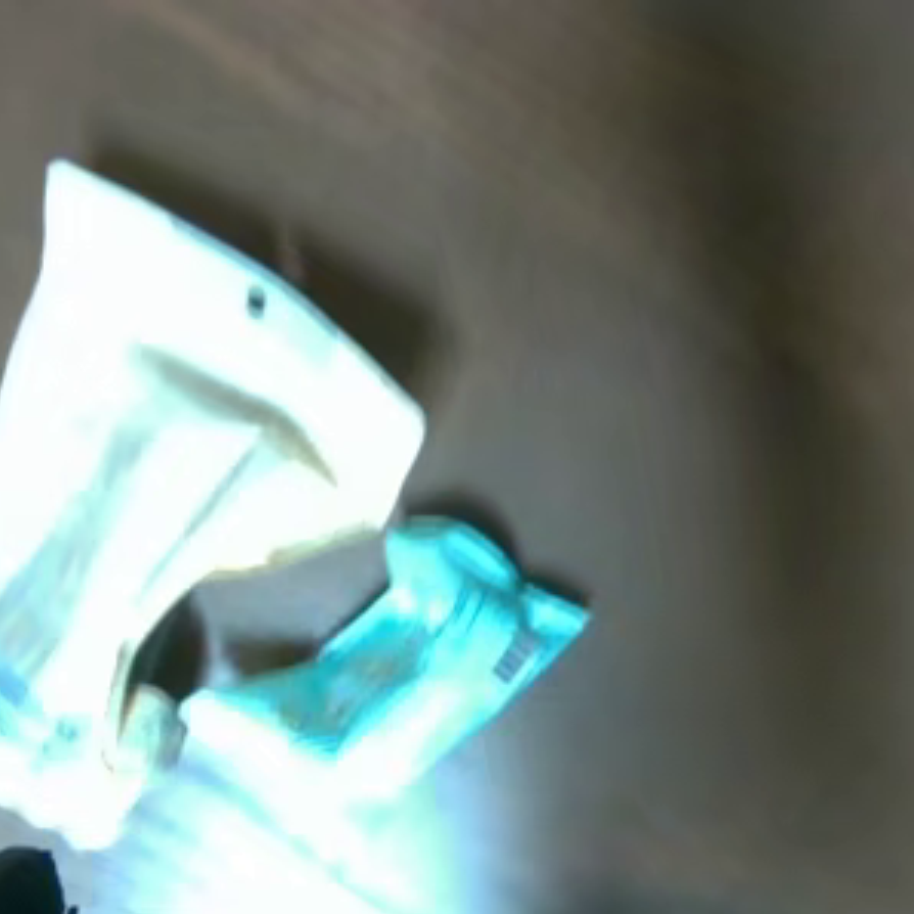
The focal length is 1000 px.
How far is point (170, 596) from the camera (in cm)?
31.5
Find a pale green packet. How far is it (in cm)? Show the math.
Position in the image: (345, 722)
Edges: (260, 775), (512, 565)
Size in pixels = √((512 − 260)² + (775 − 565)²) = 328 px
Real size ≈ 11.2 cm
Distance from the camera = focal length × real size ÷ size in pixels = 1000 × 11.2 ÷ 328 = 34.1 cm
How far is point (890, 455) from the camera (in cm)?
37.1
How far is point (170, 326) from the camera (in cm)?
33.8
